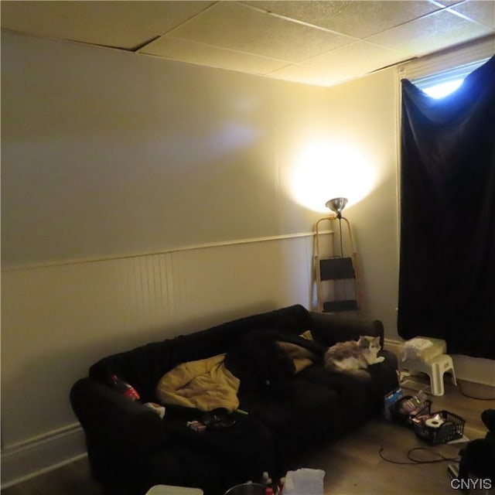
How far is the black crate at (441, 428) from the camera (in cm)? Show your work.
Endpoints: (414, 434), (465, 421)
Physical size ≈ 30.2 cm
Apparent size = √((465 − 414)² + (434 − 421)²) = 53 px
Focal length ≈ 490 px
Depth = focal length × physical size ÷ apparent size = 490 × 30.2 ÷ 53 = 279.2 cm
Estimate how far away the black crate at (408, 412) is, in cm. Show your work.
Endpoints: (392, 420), (428, 398)
Physical size ≈ 26.5 cm
Apparent size = √((428 − 392)² + (420 − 398)²) = 42 px
Depth = focal length × physical size ÷ apparent size = 490 × 26.5 ÷ 42 = 309.2 cm
